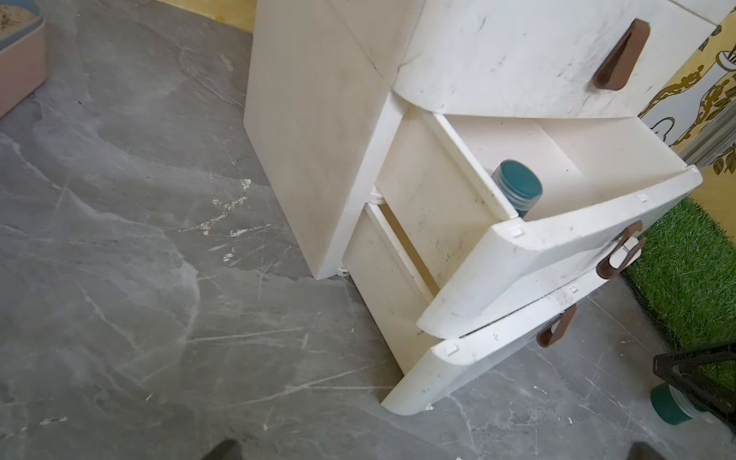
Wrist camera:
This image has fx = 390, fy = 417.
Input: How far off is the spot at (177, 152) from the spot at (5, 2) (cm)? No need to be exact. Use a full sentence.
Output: The 3D distance between the spot at (5, 2) and the spot at (177, 152) comes to 13 cm.
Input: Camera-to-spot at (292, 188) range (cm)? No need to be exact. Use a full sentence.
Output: The estimated depth of the spot at (292, 188) from the camera is 30 cm.
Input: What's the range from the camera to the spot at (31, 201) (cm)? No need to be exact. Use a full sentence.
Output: In camera coordinates, the spot at (31, 201) has a depth of 27 cm.
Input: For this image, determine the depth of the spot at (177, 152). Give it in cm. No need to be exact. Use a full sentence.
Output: The z-distance from the camera to the spot at (177, 152) is 33 cm.
